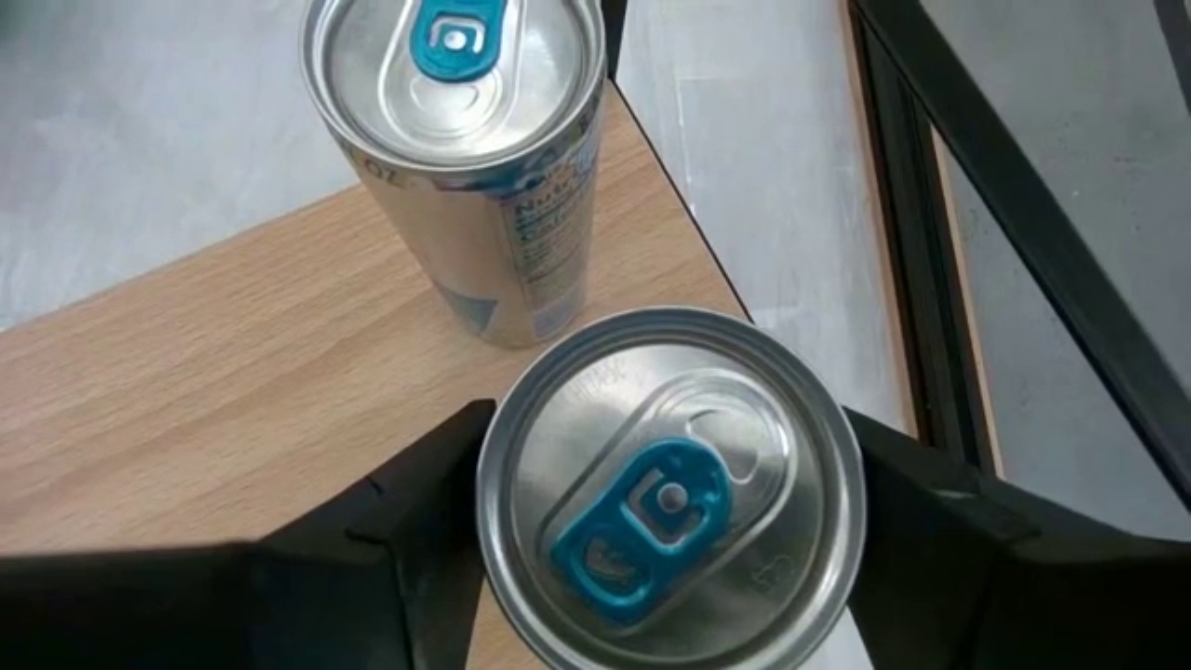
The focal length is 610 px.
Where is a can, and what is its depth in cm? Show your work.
Location: (672, 477)
Edge pixels: (477, 486), (862, 489)
Apparent span = sqrt((862 - 477)^2 + (489 - 486)^2) = 385 px
True span: about 5.2 cm
Distance = focal length * true span / apparent span = 610 * 5.2 / 385 = 8.2 cm
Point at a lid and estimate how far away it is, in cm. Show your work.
Location: (449, 77)
Edge pixels: (311, 83), (596, 83)
Apparent span = 596 - 311 = 285 px
True span: about 4.9 cm
Distance = focal length * true span / apparent span = 610 * 4.9 / 285 = 10.5 cm
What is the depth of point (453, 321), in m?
0.227
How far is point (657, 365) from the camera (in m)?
0.087
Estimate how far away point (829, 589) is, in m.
0.077
